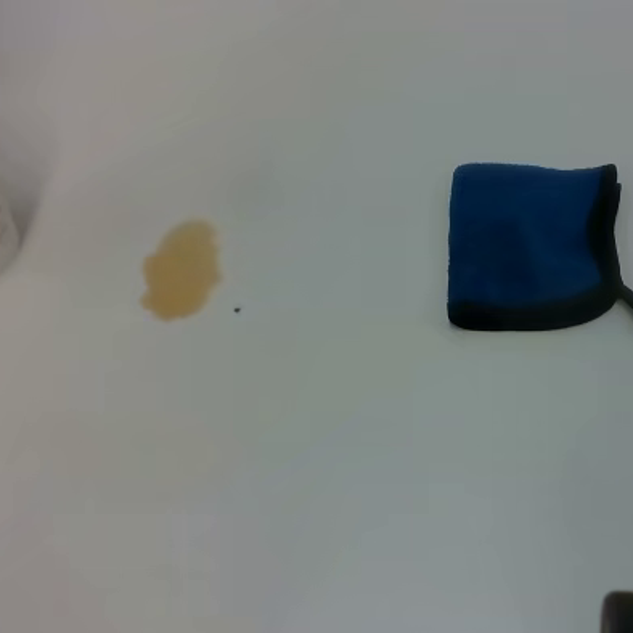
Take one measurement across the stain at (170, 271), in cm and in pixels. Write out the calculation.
Real span: about 4.5 cm
Opposite edges: (145, 274), (217, 266)
Span in the image = sqrt((217 - 145)^2 + (274 - 266)^2) = 72 px
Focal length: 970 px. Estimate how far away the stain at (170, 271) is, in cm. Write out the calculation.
Depth = focal length * real span / span in the image = 970 * 4.5 / 72 = 60.6 cm
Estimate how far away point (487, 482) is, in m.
0.53
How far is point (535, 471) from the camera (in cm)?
52.9
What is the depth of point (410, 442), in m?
0.54
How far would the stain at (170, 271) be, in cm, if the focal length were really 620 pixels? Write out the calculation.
Depth = focal length * real span / span in the image = 620 * 4.5 / 72 = 38.8 cm
